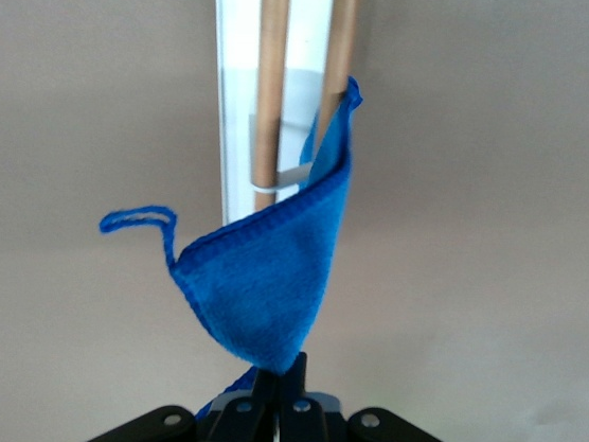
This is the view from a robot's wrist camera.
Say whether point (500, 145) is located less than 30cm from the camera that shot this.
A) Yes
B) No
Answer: B)
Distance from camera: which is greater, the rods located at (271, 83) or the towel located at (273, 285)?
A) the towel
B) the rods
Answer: B)
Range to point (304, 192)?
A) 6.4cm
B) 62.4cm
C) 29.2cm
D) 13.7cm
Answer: D)
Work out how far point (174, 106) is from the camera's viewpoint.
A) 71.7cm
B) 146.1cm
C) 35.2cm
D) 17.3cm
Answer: C)
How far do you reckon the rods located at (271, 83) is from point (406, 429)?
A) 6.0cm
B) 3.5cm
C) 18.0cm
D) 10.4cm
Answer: C)
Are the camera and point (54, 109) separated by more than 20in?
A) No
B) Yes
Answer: A)
